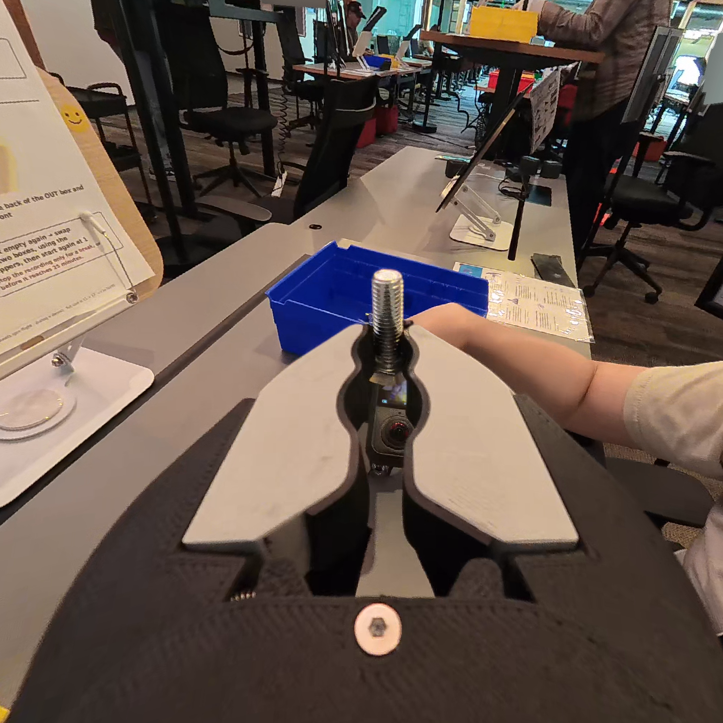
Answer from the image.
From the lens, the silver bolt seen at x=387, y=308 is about one hundred twenty millimetres away.
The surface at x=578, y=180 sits one thousand nine hundred ninety-six millimetres from the camera.
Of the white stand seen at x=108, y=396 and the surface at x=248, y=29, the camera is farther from the surface at x=248, y=29.
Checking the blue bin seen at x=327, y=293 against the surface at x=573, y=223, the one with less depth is the blue bin seen at x=327, y=293.
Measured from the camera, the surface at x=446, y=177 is one thousand five hundred forty-four millimetres away.
